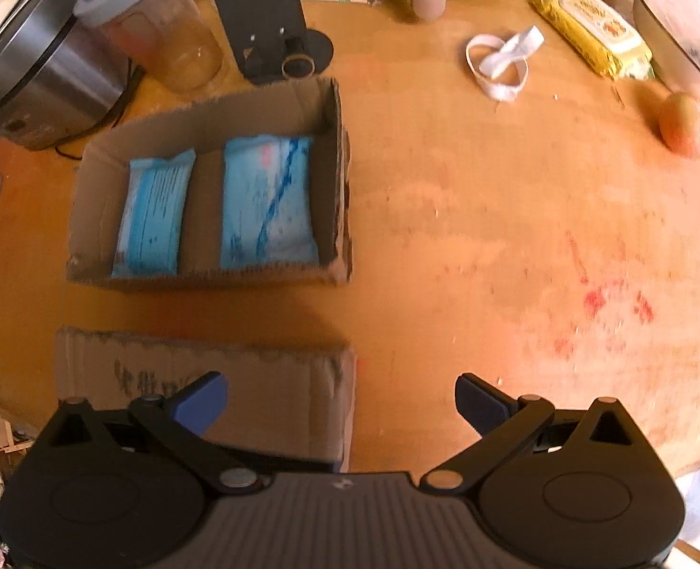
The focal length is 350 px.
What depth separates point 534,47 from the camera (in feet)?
0.793

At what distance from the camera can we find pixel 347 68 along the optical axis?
0.288 m

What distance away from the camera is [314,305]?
267 millimetres

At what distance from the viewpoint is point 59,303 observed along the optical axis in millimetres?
299

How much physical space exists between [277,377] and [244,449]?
4.8 cm

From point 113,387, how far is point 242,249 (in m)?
0.138

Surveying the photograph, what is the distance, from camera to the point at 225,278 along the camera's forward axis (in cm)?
21.6

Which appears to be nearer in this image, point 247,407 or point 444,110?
point 247,407

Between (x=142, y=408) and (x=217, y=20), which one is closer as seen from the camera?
(x=142, y=408)

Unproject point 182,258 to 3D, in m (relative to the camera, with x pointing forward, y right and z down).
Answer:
(0.279, -0.145, -0.023)

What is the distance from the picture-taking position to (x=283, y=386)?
0.176m

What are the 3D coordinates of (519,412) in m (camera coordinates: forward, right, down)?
(0.079, 0.044, 0.033)

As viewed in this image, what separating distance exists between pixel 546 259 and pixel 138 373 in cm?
30.7

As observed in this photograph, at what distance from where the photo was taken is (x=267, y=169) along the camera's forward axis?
0.847 ft

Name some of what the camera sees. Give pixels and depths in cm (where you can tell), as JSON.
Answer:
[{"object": "tabletop", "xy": [484, 256], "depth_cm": 25.7}, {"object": "open carton", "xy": [337, 171]}, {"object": "yellow pack", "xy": [593, 33]}]

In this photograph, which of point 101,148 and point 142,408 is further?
point 101,148

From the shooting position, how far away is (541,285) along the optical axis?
249 mm

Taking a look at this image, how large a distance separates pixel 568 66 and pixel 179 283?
0.426 meters
